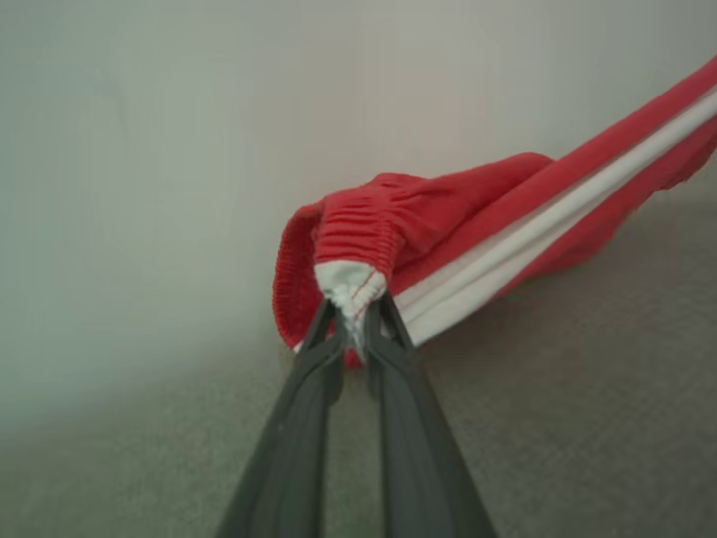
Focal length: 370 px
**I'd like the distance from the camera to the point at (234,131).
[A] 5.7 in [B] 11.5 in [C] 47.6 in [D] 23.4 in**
B

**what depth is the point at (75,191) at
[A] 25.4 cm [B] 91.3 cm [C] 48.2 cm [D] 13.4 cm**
A

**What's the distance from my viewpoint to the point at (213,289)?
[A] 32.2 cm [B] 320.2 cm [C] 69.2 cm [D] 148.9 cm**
A

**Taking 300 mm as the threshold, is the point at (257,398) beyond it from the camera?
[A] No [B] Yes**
A

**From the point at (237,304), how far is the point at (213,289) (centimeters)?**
2.6 cm

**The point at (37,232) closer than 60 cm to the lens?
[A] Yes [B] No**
A

